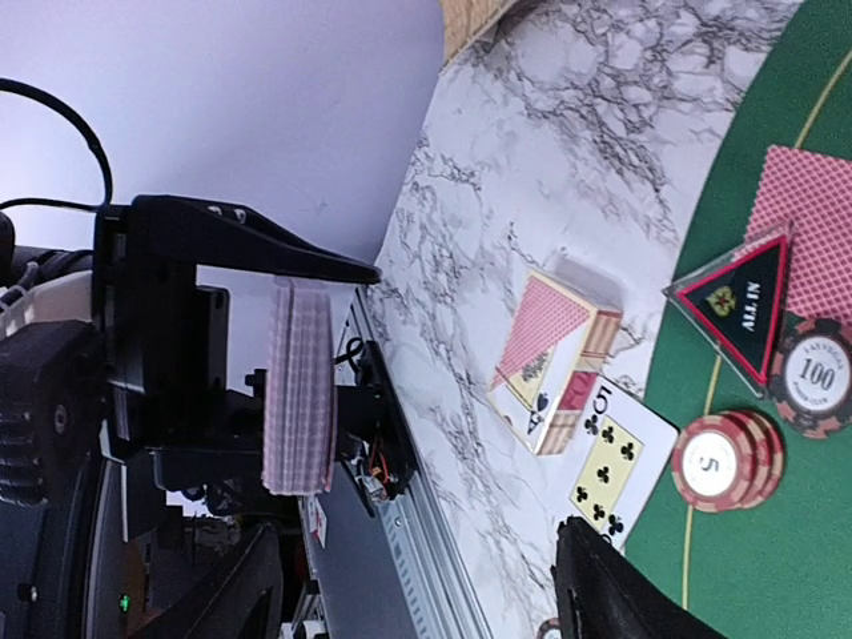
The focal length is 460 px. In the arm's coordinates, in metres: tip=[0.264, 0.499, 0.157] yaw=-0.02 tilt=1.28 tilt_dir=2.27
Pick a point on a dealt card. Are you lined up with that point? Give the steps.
Dealt card: at (619, 449)
Going straight down, the gripper lands at: (717, 491)
Gap right in the image: about -0.060 m
Gap up in the image: about 0.024 m
Image right, in the arm's axes = (cos(yaw), sin(yaw)) = (cos(-0.02), sin(-0.02)) = (1.000, -0.020)
Image up, in the arm's axes = (-sin(yaw), cos(yaw)) = (0.020, 1.000)
Move = gap right * image right + gap up * image up = -0.060 * (1.000, -0.020) + 0.024 * (0.020, 1.000) = (-0.060, 0.025) m
Goal = tip + move = (0.264, 0.499) + (-0.060, 0.025) = (0.204, 0.524) m
Length of the move = sqrt((-0.060)^2 + 0.025^2) = 0.065 m
Lined up (within 0.02 m)? 0.065 >= 0.02, so no
